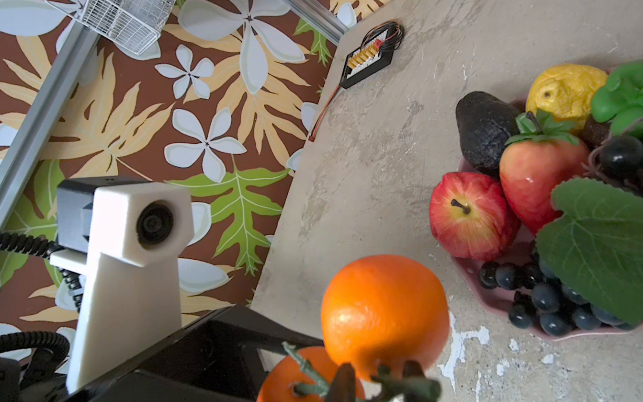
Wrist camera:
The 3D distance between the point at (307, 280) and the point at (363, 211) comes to 0.155 m.
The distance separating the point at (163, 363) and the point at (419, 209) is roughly 0.288 m.
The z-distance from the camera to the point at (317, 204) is 0.599 m.
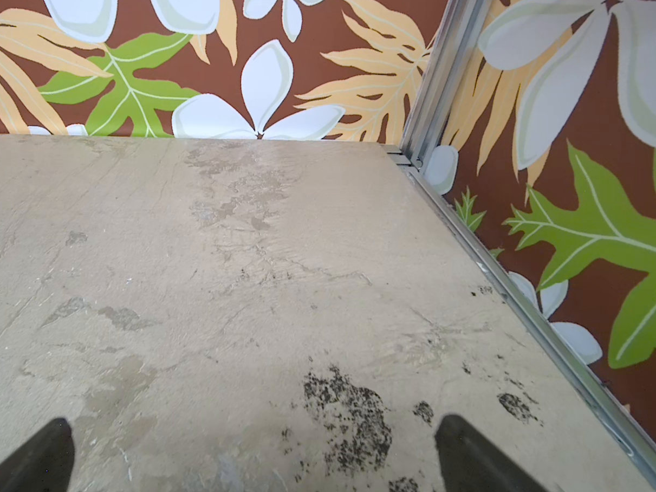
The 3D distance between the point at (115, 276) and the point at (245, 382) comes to 0.124 m.
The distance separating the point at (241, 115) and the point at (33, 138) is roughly 0.248 m.
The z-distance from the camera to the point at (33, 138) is 0.353 m.
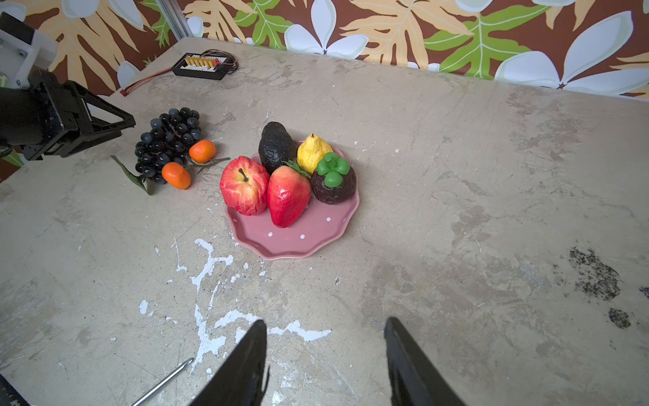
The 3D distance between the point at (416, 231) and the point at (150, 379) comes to 0.360 m.
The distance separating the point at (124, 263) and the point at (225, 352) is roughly 0.206 m.
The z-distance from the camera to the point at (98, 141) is 0.329 m.
